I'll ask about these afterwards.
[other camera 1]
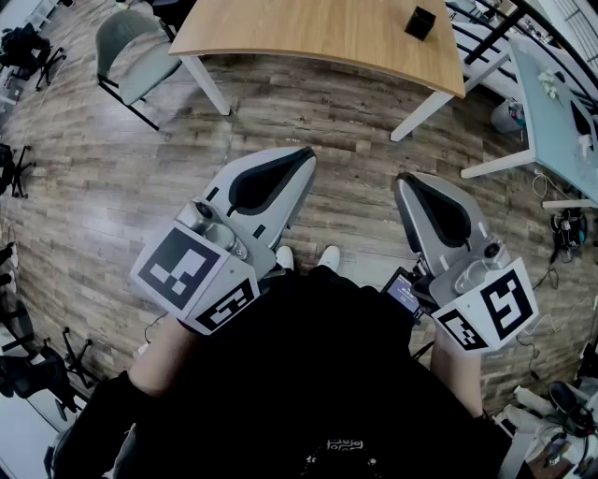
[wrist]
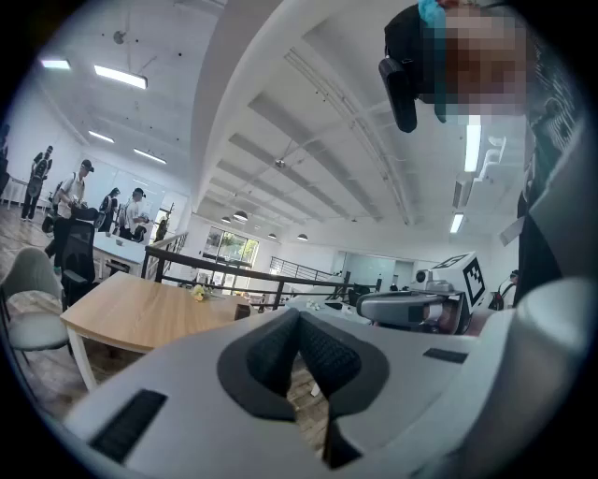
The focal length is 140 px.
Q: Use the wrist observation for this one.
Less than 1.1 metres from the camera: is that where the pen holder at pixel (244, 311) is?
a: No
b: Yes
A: b
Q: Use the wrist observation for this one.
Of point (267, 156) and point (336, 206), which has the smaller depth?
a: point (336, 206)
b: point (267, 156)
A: b
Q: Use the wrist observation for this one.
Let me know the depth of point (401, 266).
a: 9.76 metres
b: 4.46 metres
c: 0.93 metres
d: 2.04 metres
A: b
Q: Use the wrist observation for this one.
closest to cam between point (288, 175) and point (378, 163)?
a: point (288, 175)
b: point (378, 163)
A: b
